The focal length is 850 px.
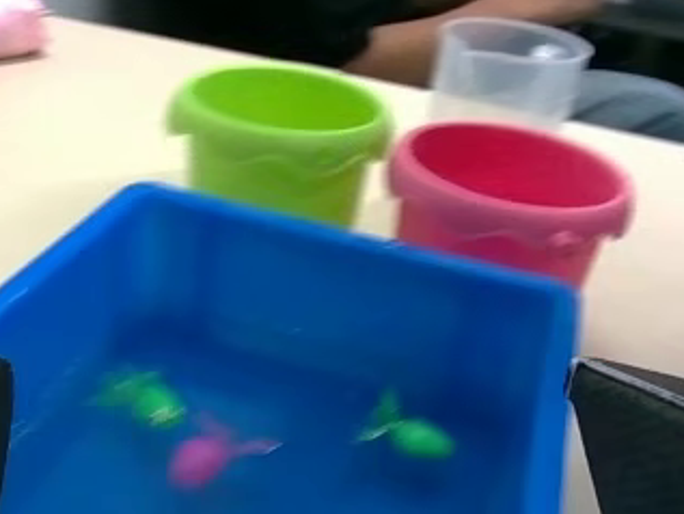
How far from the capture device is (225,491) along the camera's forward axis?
0.304m

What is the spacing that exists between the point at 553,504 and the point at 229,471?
0.433 ft

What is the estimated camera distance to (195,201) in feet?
1.170

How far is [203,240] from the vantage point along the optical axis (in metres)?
0.359

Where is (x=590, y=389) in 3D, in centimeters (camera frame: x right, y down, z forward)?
(2.7, 1.5, 9.5)

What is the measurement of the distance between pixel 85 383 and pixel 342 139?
17.1 cm

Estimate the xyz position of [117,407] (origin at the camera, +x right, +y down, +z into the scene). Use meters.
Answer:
(-0.093, 0.061, 0.338)

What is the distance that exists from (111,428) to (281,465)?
6.9 cm

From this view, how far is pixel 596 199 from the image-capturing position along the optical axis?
43.8 cm

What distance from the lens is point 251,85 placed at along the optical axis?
506 mm

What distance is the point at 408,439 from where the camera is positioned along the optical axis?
0.344m

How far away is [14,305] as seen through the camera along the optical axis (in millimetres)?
280

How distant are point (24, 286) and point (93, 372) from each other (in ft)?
0.242

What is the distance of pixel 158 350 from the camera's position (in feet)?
1.220

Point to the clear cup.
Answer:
(508, 72)
